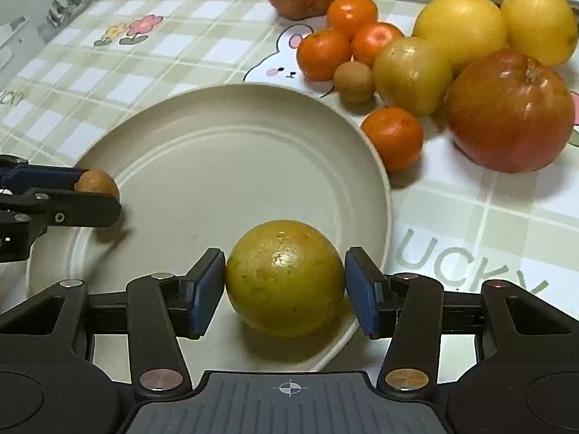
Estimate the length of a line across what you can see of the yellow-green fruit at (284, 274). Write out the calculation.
Physical size ≈ 4.1 cm
Endpoints: (283, 219), (286, 338)
Size in pixels = sqrt((286 - 283)^2 + (338 - 219)^2) = 119 px
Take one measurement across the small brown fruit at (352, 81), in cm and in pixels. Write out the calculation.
Physical size ≈ 2.7 cm
Endpoints: (349, 61), (357, 104)
Size in pixels = sqrt((357 - 349)^2 + (104 - 61)^2) = 44 px
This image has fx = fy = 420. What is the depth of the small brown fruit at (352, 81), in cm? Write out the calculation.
Distance = focal length * physical size / size in pixels = 420 * 2.7 / 44 = 25.8 cm
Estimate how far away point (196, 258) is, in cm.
21.0
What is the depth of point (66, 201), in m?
0.188
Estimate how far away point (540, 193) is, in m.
0.190
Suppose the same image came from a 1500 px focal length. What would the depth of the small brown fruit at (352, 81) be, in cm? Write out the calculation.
Distance = focal length * physical size / size in pixels = 1500 * 2.7 / 44 = 92.0 cm
